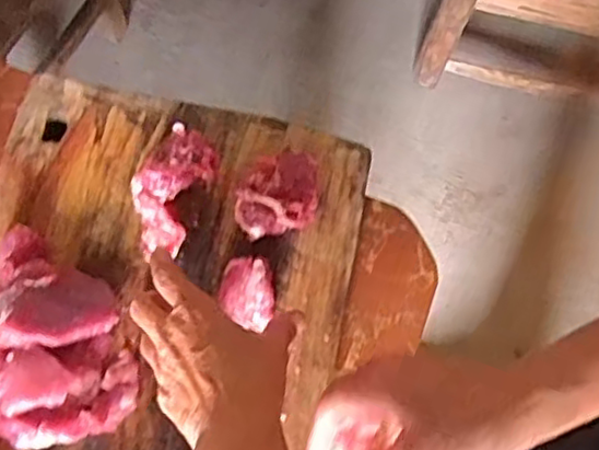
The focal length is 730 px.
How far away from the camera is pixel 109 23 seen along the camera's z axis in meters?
1.25

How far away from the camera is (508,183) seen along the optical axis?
1242 millimetres

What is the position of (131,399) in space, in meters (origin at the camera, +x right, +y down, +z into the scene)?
(-0.115, 0.119, 0.501)

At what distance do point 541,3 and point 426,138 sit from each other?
1.168 ft

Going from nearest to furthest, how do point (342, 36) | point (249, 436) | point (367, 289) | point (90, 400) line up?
point (249, 436)
point (90, 400)
point (367, 289)
point (342, 36)

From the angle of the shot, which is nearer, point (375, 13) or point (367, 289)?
point (367, 289)

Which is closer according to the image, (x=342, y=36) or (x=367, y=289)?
(x=367, y=289)

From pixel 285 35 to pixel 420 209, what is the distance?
402mm

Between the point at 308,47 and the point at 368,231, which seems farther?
the point at 308,47

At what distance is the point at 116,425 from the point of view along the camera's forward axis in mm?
494

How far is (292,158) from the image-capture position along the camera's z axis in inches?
20.78

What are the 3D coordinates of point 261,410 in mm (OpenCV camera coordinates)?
(-19, 94, 373)

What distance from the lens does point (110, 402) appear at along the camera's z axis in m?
0.50

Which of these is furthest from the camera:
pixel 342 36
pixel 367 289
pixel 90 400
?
pixel 342 36

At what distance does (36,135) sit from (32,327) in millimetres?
157

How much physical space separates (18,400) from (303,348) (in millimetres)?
192

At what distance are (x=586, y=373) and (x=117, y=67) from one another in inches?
43.52

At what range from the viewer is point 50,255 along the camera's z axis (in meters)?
0.52

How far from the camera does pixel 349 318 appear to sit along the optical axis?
0.54m

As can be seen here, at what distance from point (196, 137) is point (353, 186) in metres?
0.13

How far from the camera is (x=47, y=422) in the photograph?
18.50 inches

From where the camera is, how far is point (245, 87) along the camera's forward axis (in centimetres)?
132.9

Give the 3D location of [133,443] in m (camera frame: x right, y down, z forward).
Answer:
(-0.113, 0.149, 0.498)
